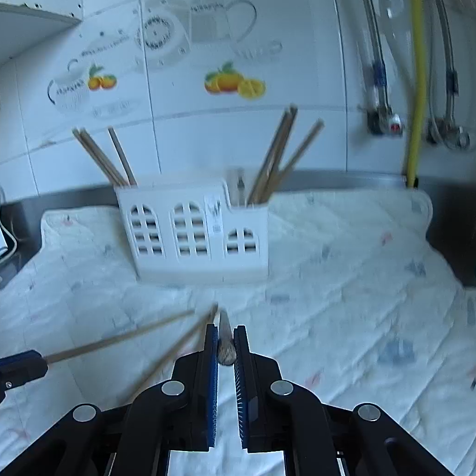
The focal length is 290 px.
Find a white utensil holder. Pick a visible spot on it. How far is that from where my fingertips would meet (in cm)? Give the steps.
Where the fingertips would meet: at (223, 340), depth: about 12.9 cm
White utensil holder: at (185, 232), depth: about 35.1 cm
Ahead = object depth - fingertip depth = 35.1 - 12.9 = 22.2 cm
Right of the fingertips: about -4.6 cm
Down from the fingertips: about -7.3 cm
Straight-line distance = sqrt(ahead^2 + right^2 + down^2) = sqrt(22.2^2 + (-4.6)^2 + (-7.3)^2) = 23.8 cm
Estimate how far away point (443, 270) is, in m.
0.340
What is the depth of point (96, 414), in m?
0.066
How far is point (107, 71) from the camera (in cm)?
40.4
